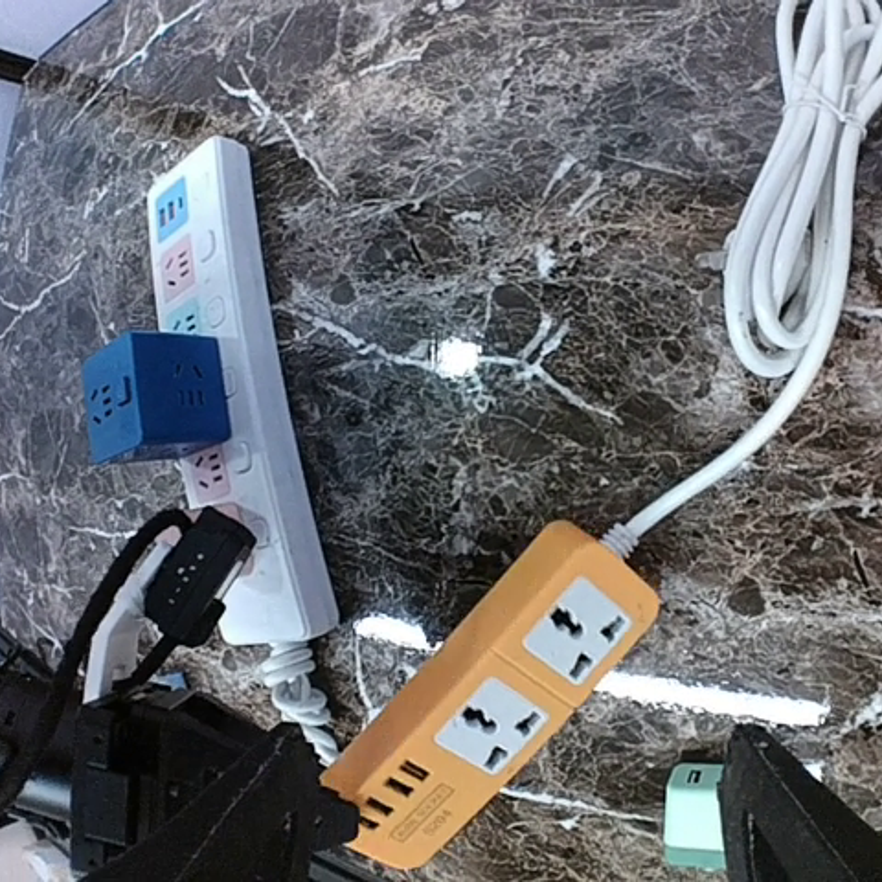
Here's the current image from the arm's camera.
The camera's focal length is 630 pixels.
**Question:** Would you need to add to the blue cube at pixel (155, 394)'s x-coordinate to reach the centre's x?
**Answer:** yes

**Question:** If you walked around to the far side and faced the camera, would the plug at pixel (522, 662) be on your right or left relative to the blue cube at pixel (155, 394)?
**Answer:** left

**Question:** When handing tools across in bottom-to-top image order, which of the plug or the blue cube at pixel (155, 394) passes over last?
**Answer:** the blue cube

